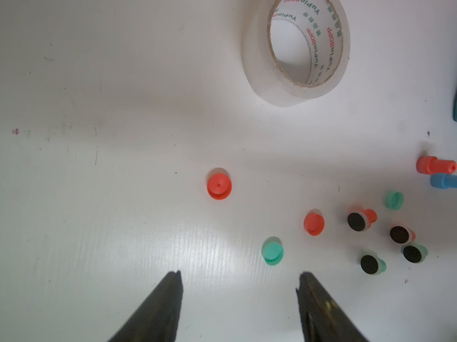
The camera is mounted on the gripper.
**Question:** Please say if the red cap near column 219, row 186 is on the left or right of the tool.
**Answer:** Left

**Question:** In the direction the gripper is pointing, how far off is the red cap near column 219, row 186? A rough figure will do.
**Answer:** 12 cm

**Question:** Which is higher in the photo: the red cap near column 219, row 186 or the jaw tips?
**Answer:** The red cap near column 219, row 186

